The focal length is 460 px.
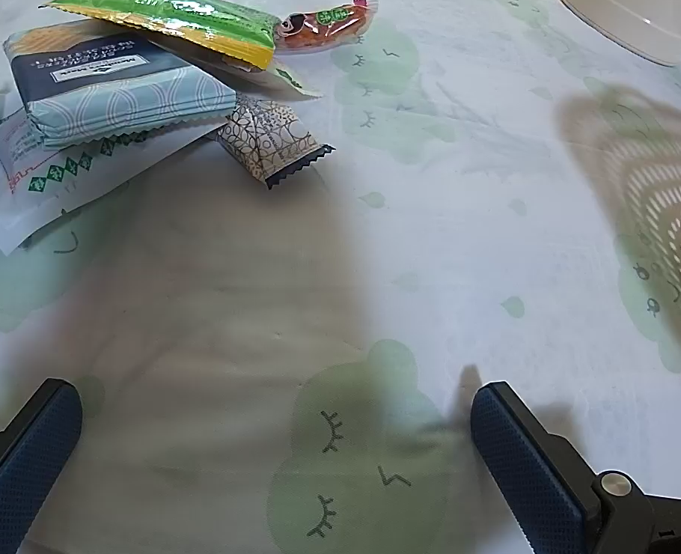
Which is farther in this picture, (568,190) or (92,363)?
(568,190)

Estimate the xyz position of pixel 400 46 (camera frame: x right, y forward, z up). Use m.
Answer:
(0.034, 0.213, 0.116)

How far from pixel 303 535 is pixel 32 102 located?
132mm

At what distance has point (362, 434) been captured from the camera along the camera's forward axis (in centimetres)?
11.1

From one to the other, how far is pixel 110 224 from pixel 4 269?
0.130ft

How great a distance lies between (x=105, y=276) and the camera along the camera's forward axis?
0.409ft

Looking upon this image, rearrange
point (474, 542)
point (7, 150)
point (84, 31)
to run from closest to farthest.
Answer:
point (474, 542) → point (7, 150) → point (84, 31)

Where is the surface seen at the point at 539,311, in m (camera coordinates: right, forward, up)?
(0.064, 0.137, -0.012)

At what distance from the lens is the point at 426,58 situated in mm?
210

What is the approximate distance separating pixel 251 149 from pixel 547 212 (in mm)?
111

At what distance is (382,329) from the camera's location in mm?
127

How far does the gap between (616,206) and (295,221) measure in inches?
5.33

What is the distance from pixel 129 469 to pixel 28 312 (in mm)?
58

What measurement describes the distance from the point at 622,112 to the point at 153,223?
0.808 feet

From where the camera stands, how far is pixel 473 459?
0.11m

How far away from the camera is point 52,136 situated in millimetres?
98

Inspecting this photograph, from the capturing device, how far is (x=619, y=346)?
13.4cm

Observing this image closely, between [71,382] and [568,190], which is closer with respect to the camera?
[71,382]

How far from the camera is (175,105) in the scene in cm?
11.6

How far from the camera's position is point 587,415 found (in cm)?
12.0

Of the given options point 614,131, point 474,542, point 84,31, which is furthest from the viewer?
point 614,131

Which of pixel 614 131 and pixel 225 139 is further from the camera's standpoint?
pixel 614 131

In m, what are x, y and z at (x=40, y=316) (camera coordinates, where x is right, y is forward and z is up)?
(-0.087, 0.115, -0.013)
